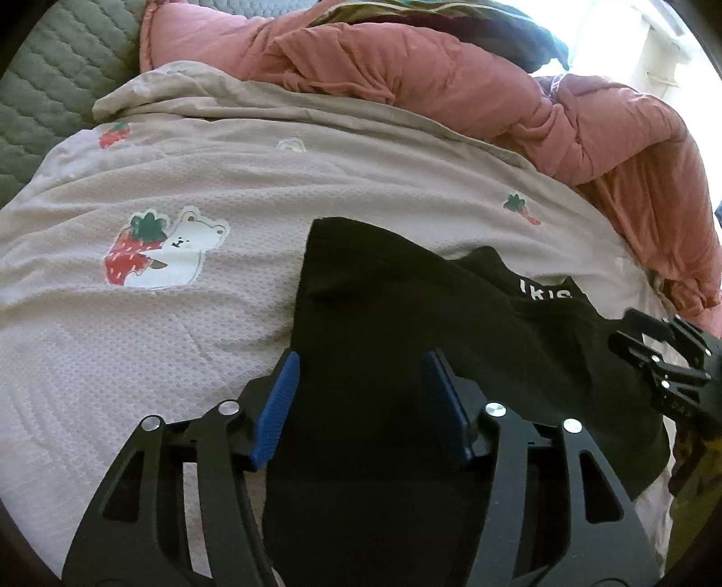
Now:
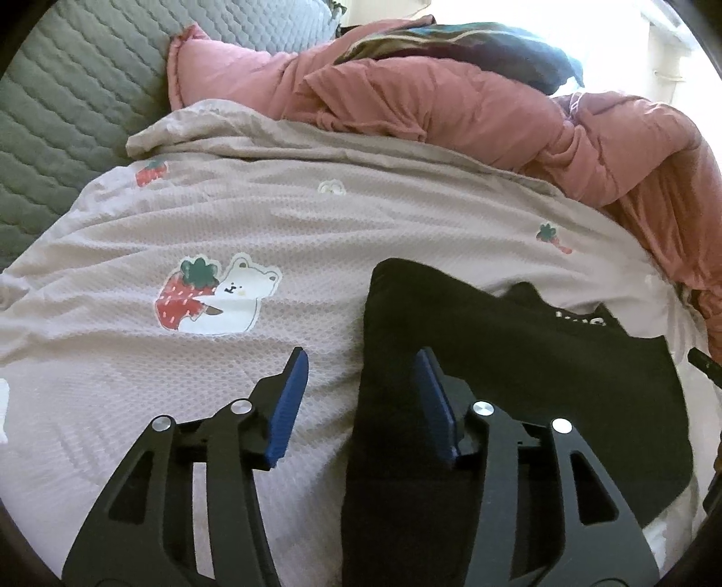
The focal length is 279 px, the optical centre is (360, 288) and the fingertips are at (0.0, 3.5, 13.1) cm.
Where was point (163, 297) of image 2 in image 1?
[112, 254]
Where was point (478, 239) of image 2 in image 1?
[438, 201]
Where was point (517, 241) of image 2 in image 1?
[481, 207]
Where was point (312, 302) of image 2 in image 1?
[256, 254]
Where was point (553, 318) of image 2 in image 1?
[517, 289]
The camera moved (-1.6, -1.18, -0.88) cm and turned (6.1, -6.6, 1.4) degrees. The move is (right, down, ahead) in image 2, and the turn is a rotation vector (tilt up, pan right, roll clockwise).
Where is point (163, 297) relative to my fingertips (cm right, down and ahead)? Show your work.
Same point in image 1: (112, 254)
Lens distortion: too large to triangulate
Depth ≈ 17.3 cm
Right of the camera ≈ -15.0 cm
Down from the camera ≈ 0.7 cm
From the fingertips = (right, down, depth) − fingertips = (-15.0, 0.7, 17.3) − (0.0, 3.5, 13.1) = (-15.0, -2.8, 4.2) cm
Between the fingers? no
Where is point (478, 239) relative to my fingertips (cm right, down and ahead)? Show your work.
Same point in image 1: (438, 201)
Lens distortion: too large to triangulate
Depth ≈ 27.6 cm
Right of the camera ≈ 12.6 cm
Down from the camera ≈ -5.2 cm
From the fingertips = (right, down, depth) − fingertips = (12.6, -5.2, 27.6) − (0.0, 3.5, 13.1) = (12.6, -8.7, 14.5) cm
Between the fingers? no
